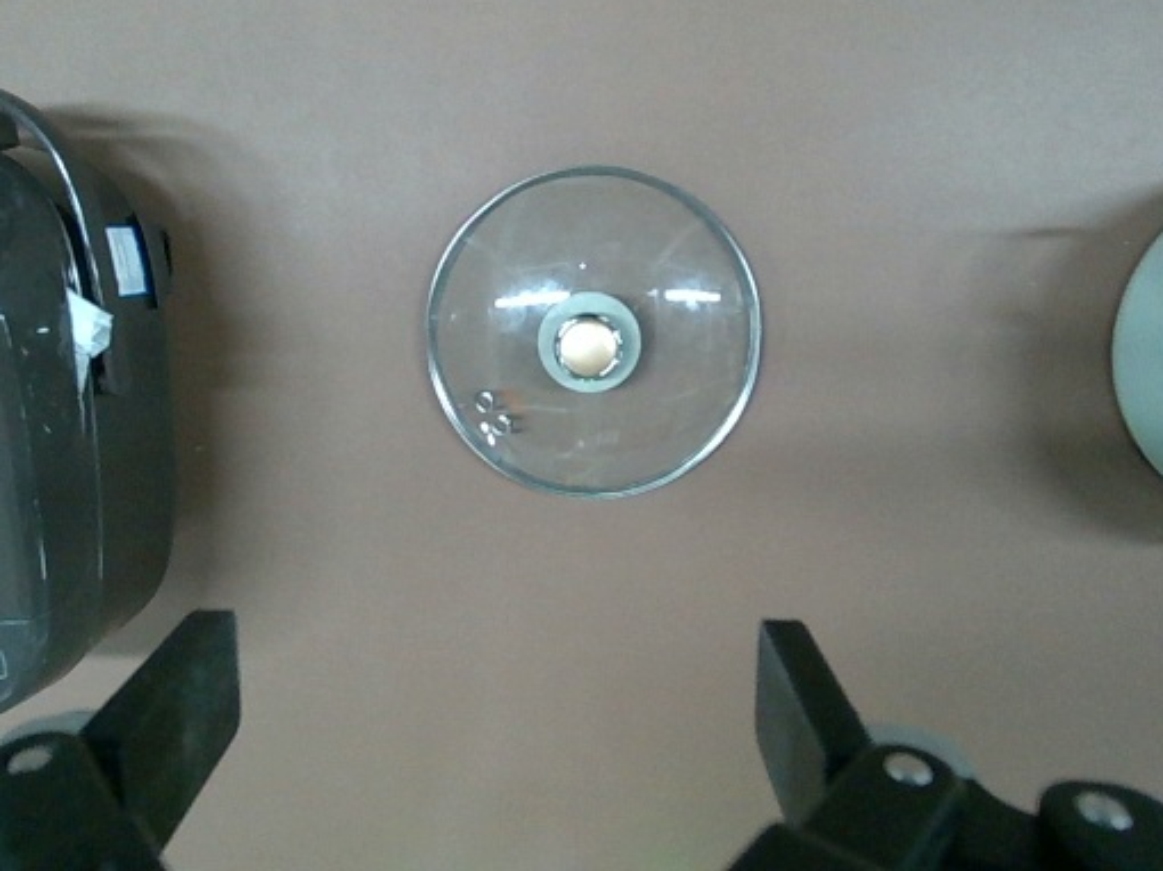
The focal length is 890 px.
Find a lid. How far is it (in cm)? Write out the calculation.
Pixel: (596, 302)
Opposite edges: (429, 331), (760, 331)
Size in the image = 760 − 429 = 331 px
Physical size ≈ 23.9 cm
Depth = focal length × physical size ÷ size in the image = 890 × 23.9 ÷ 331 = 64.3 cm
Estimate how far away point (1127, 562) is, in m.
0.64
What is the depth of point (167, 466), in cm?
62.3
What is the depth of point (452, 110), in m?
0.63
